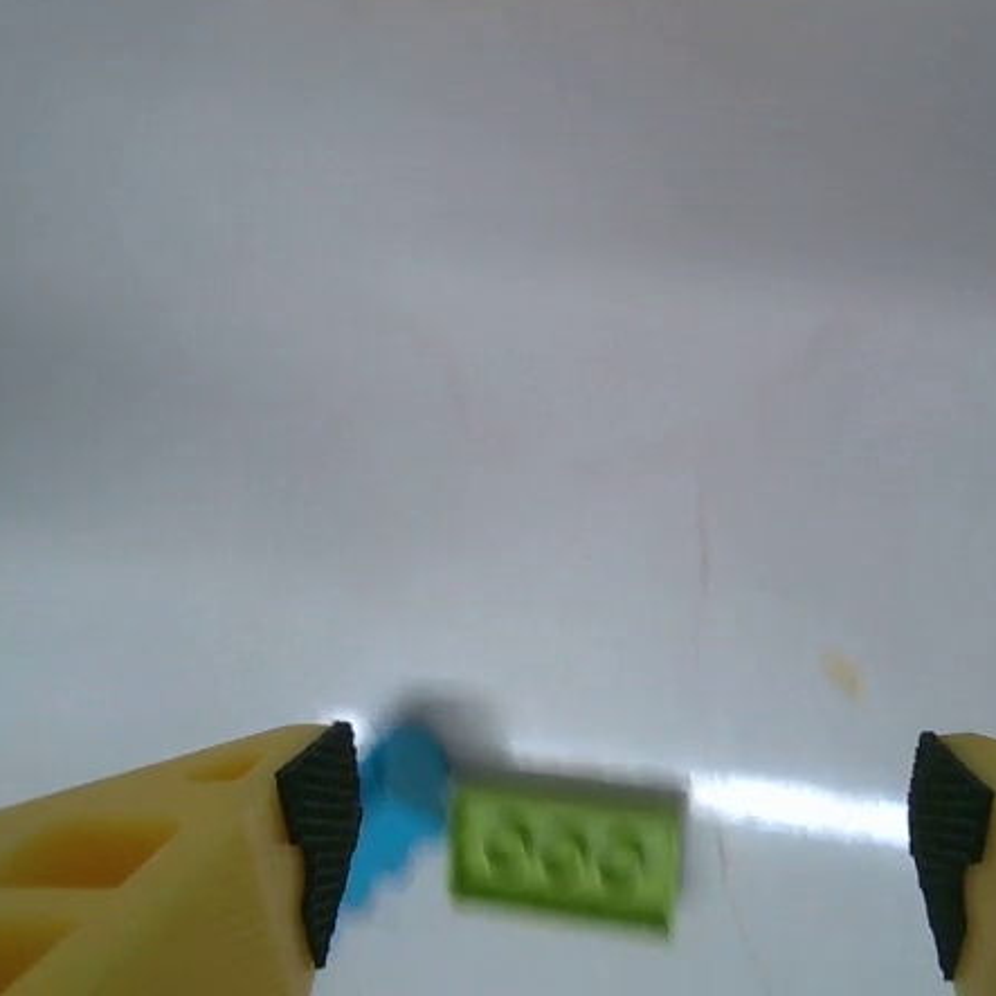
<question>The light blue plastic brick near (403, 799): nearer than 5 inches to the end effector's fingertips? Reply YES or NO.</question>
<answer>NO.</answer>
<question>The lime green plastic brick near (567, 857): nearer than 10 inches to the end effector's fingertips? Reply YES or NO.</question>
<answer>YES.</answer>
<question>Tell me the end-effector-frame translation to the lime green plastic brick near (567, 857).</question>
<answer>0.7 inches left; 5.3 inches down; 3.8 inches forward.</answer>
